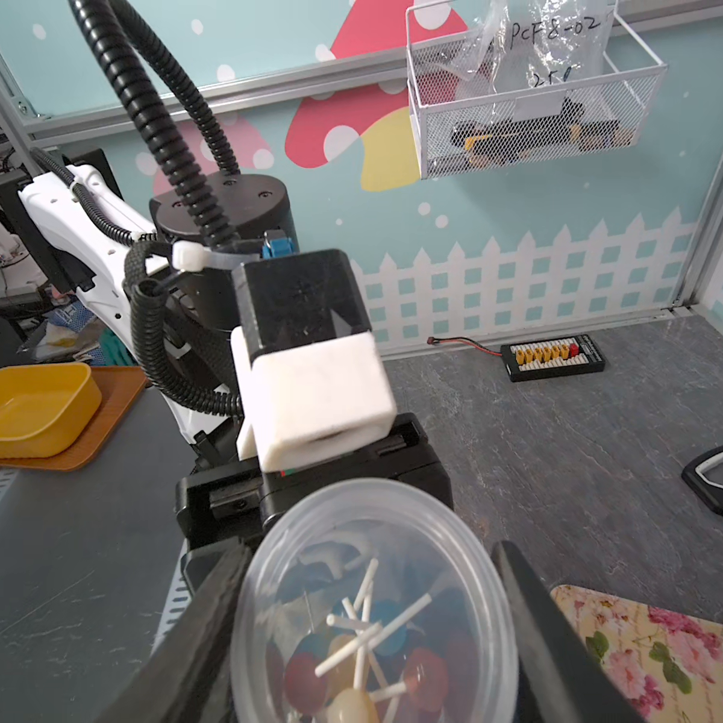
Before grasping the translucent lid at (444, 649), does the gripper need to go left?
no
